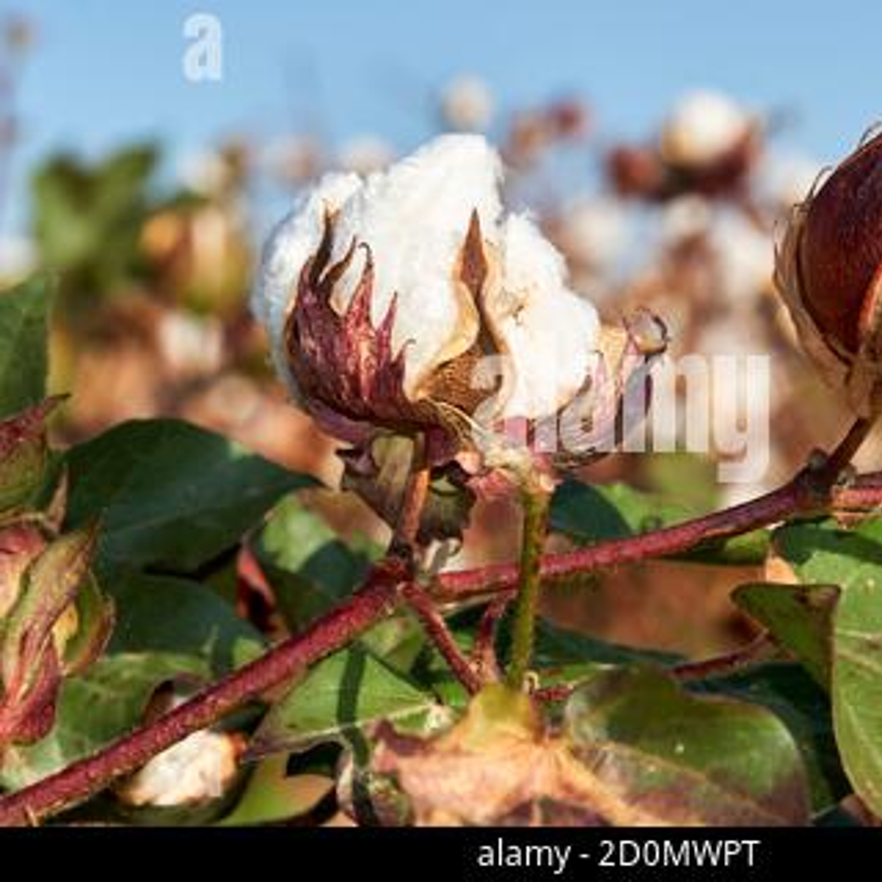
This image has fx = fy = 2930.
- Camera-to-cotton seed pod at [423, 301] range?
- 44 centimeters.
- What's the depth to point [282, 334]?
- 45 centimeters.
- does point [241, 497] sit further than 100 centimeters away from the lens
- No.
